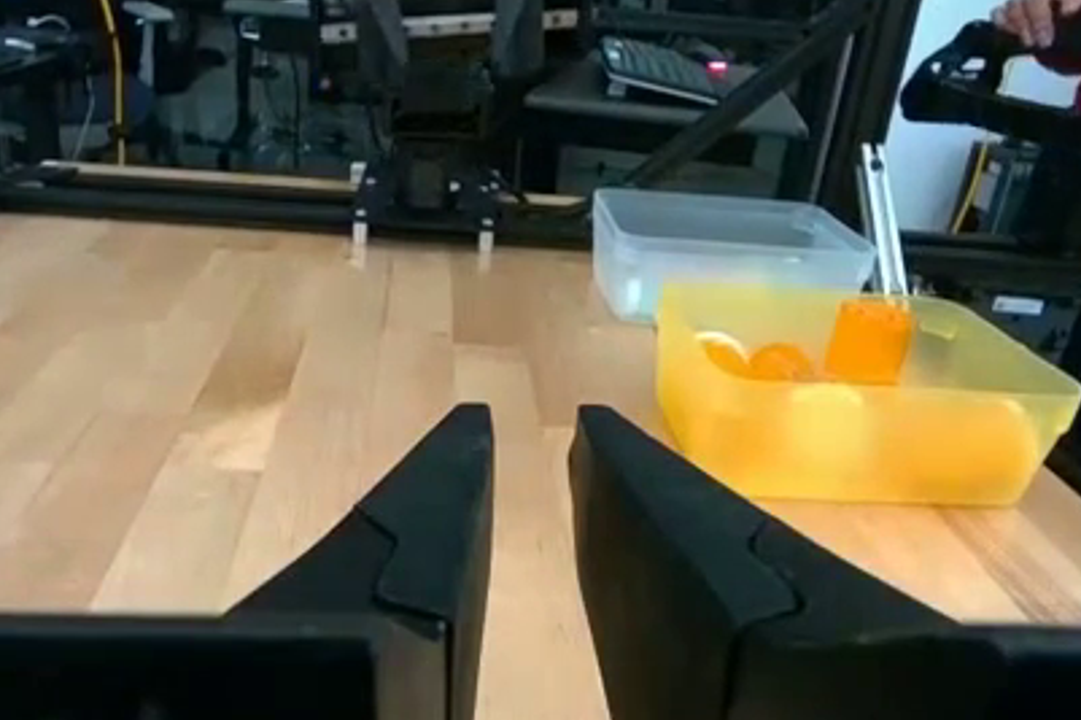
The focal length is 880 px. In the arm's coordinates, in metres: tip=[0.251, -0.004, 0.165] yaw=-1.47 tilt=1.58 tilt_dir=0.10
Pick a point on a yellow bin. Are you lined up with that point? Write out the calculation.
Yellow bin: pixel (942, 438)
Spot straight below the gripper: below the image
Offset right in the image ≈ 0.233 m
Offset up in the image ≈ 0.271 m
Image right, in the arm's axes = (cos(yaw), sin(yaw)) = (cos(-1.47), sin(-1.47)) = (0.101, -0.995)
Image up, in the arm's axes = (-sin(yaw), cos(yaw)) = (0.995, 0.101)
Move = offset right × image right + offset up × image up = 0.233 × (0.101, -0.995) + 0.271 × (0.995, 0.101) = (0.293, -0.204) m
Target = tip + move = (0.251, -0.004) + (0.293, -0.204) = (0.544, -0.208) m
Distance to move = √(0.293² + (-0.204)²) = 0.357 m
Lined up (within 0.02 m)? 0.357 ≥ 0.02, so no
